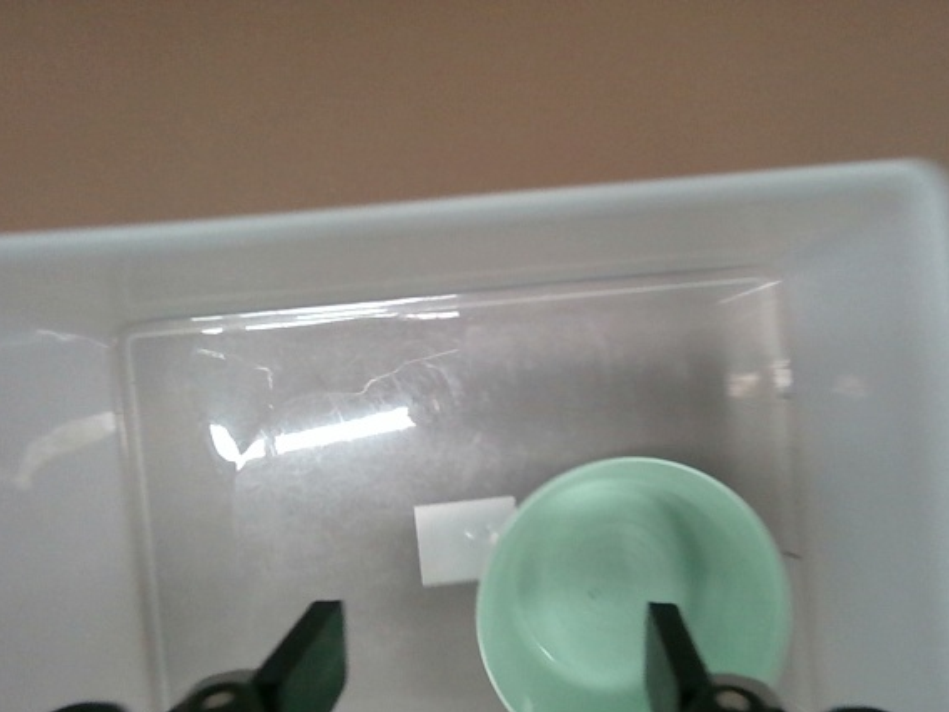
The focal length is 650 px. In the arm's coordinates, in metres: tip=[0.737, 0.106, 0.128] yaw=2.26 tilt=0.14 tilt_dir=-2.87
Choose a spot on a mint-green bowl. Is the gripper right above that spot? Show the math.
Mint-green bowl: pixel (624, 534)
Where the gripper would land: (496, 563)
Error right in the picture ≈ 0.058 m
Error up in the picture ≈ 0.009 m
Picture right, in the arm's axes = (cos(yaw), sin(yaw)) = (cos(2.26), sin(2.26)) = (-0.636, 0.772)
Picture up, in the arm's axes = (-sin(yaw), cos(yaw)) = (-0.772, -0.636)
Move = error right × picture right + error up × picture up = 0.058 × (-0.636, 0.772) + 0.009 × (-0.772, -0.636) = (-0.044, 0.039) m
Goal = tip + move = (0.737, 0.106) + (-0.044, 0.039) = (0.693, 0.145) m
Distance to move = √((-0.044)² + 0.039²) = 0.059 m
Lined up (within 0.02 m)? 0.059 ≥ 0.02, so no
